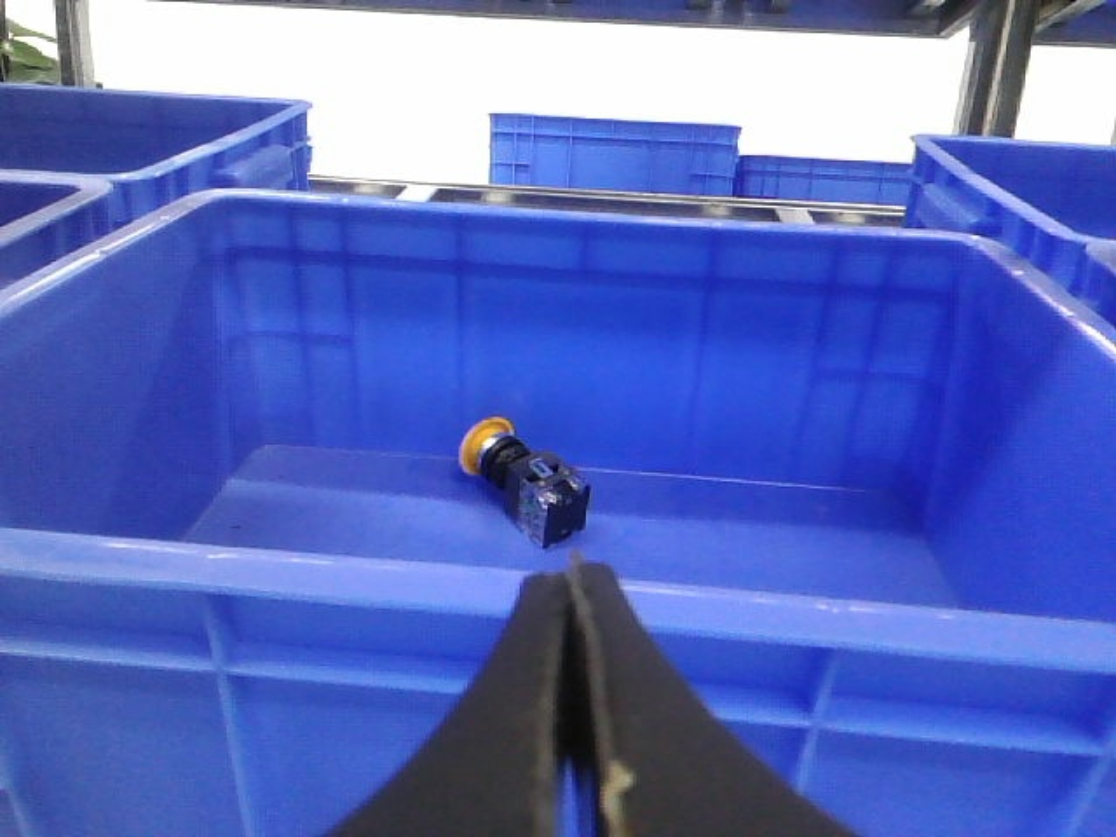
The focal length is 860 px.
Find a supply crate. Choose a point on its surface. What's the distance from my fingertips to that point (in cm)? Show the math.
Where the fingertips would meet: at (574, 634), depth ≈ 11.7 cm
Supply crate: at (618, 156), depth ≈ 147.8 cm
Forward = object depth - fingertip depth = 147.8 - 11.7 = 136.1 cm
Right of the fingertips ≈ 10.9 cm
Down from the fingertips ≈ -44.9 cm
Straight-line distance = sqrt(forward^2 + right^2 + down^2) = sqrt(136.1^2 + 10.9^2 + (-44.9)^2) = 143.7 cm
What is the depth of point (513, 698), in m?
0.082
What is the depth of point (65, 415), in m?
0.349
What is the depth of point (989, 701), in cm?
19.1
